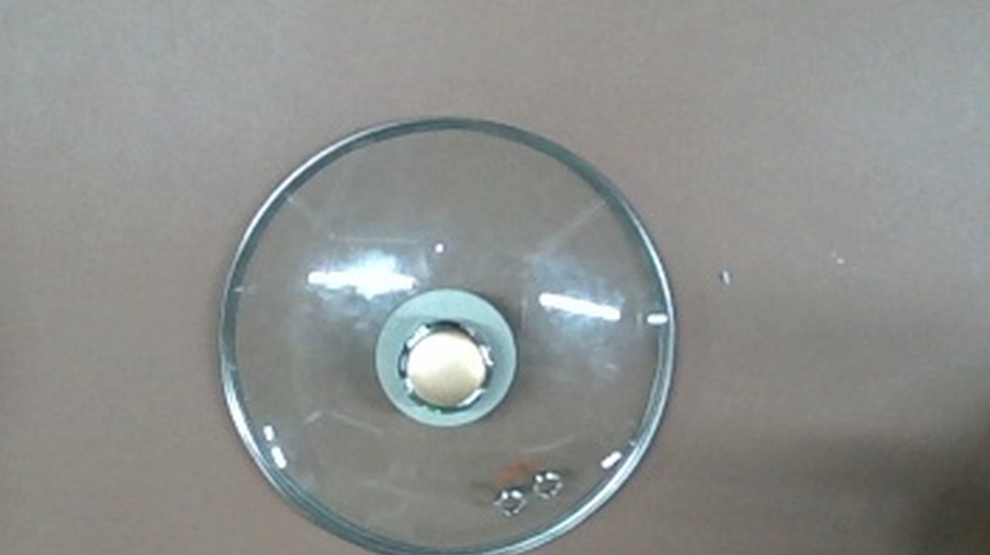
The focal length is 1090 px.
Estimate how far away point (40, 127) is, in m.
0.571
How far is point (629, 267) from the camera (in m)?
0.572
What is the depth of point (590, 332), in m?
0.579
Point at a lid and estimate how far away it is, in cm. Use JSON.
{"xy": [447, 340], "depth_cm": 52.0}
